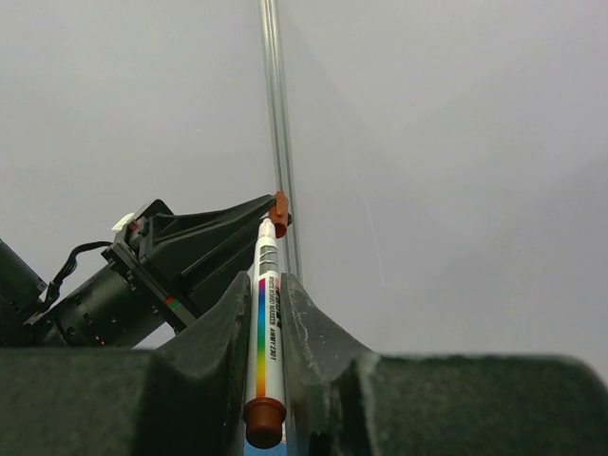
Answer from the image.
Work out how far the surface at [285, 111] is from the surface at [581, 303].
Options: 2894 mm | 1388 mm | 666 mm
666 mm
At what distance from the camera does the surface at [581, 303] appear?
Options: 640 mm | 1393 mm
640 mm
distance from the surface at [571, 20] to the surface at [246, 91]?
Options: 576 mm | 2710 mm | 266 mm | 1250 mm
576 mm
